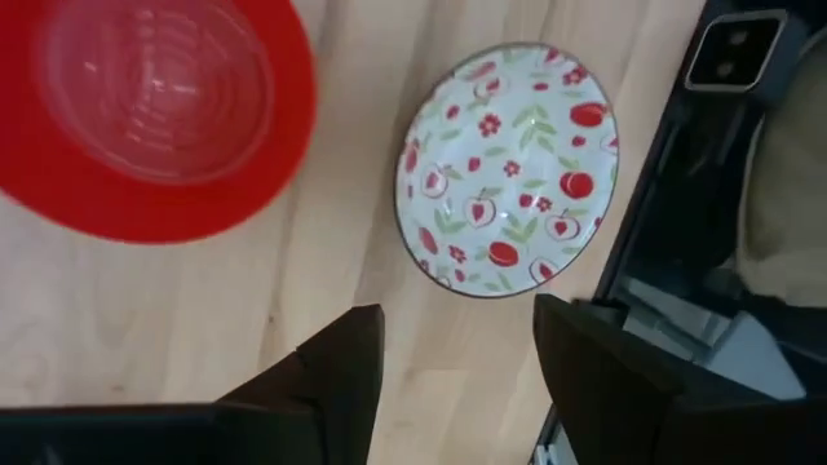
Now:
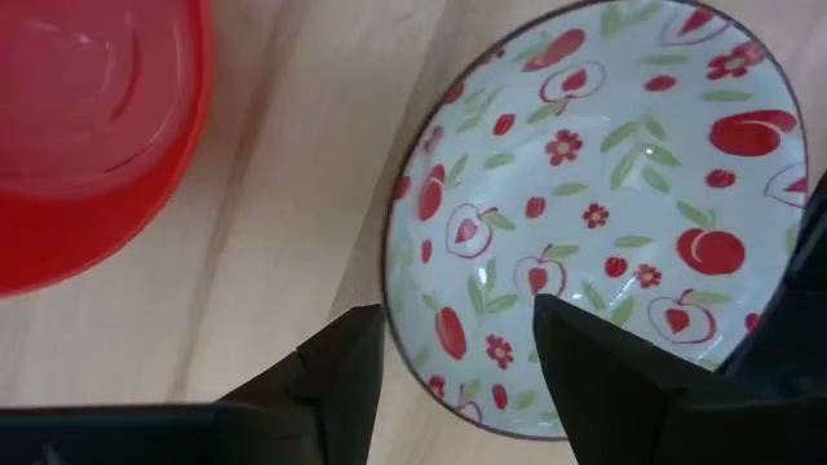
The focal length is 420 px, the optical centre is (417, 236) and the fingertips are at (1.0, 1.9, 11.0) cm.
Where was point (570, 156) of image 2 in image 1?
[494, 131]
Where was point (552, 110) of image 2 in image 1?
[481, 102]
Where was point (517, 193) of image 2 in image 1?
[462, 155]
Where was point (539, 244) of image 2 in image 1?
[478, 188]
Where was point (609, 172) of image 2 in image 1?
[518, 140]
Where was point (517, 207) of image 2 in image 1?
[463, 164]
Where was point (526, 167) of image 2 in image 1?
[467, 138]
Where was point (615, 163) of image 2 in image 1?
[521, 134]
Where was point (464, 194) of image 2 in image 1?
[430, 156]
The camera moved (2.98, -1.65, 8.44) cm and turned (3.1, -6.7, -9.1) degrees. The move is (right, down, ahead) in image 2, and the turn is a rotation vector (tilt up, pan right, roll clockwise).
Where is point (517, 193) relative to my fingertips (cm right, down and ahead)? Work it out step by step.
In image 1: (462, 155)
Lens distortion: small
With the camera's turn undone = (462, 155) rotated by (-3.1, 6.7, 9.1) degrees = (522, 189)
Shift in x = 522 − 517 = 5 px, too small to triangulate
Depth by eye ≈ 15.0 cm
Right of the camera = (x − centre x) × depth ÷ focal length = (517 − 417) × 15.0 ÷ 420 = 3.6 cm
Down from the camera = (y − centre y) × depth ÷ focal length = (193 − 236) × 15.0 ÷ 420 = -1.5 cm
From the fingertips = (right, down, depth) − fingertips = (3.6, -1.5, 15.0) − (1.0, 1.9, 11.0) = (2.6, -3.4, 4.0) cm
Between the fingers? no
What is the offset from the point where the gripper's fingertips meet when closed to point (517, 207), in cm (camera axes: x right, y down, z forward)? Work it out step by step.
In image 1: (463, 164)
Lens distortion: small, but there's too little parallax to triangulate reliably
Depth by eye ≈ 15.2 cm
Right of the camera = (x − centre x) × depth ÷ focal length = (517 − 417) × 15.2 ÷ 420 = 3.6 cm
Down from the camera = (y − centre y) × depth ÷ focal length = (207 − 236) × 15.2 ÷ 420 = -1.0 cm
From the fingertips = (right, down, depth) − fingertips = (3.6, -1.0, 15.2) − (1.0, 1.9, 11.0) = (2.6, -2.9, 4.2) cm
Between the fingers? no
